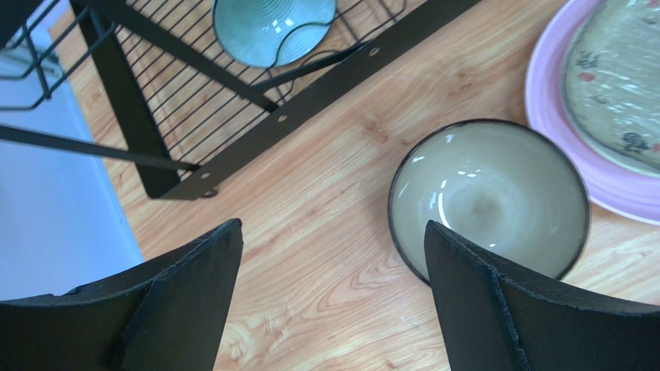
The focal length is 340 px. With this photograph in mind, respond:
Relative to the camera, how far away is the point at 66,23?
48.4 centimetres

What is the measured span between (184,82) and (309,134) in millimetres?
182

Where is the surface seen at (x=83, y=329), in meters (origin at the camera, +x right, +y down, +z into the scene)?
(-0.042, 0.023, 0.055)

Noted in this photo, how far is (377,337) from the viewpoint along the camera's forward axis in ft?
1.03

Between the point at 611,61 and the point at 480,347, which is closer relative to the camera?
the point at 480,347

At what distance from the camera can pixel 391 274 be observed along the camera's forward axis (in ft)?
1.03

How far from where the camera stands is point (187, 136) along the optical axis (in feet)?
1.31

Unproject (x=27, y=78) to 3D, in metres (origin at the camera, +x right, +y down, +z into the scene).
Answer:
(-0.453, -0.163, 0.489)

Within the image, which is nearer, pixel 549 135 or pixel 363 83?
pixel 549 135

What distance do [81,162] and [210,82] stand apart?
0.26 m

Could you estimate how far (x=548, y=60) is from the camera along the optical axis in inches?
10.28

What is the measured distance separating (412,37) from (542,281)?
0.25m

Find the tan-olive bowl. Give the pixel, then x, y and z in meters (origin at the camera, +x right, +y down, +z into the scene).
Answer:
[488, 199], at (0.129, 0.009, 0.279)

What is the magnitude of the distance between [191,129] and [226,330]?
236mm

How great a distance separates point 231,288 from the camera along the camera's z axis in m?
0.13

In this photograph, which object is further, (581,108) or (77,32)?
(77,32)

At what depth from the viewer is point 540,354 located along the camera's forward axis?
65 millimetres

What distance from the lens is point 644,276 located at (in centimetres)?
25.2
